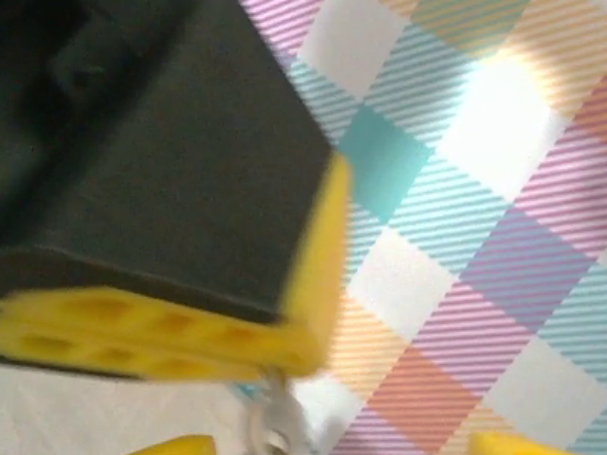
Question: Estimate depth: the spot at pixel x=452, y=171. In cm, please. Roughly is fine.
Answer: Roughly 56 centimeters from the viewpoint.

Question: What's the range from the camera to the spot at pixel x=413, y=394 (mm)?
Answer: About 610 millimeters from the camera.

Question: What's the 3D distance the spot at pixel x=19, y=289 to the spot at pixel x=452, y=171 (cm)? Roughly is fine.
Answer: It comes to 52 centimeters.

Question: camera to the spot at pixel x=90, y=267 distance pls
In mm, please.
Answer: It's about 72 millimeters away.

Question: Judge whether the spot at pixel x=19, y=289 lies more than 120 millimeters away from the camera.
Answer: No.

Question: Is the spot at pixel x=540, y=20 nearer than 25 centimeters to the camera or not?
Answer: No.

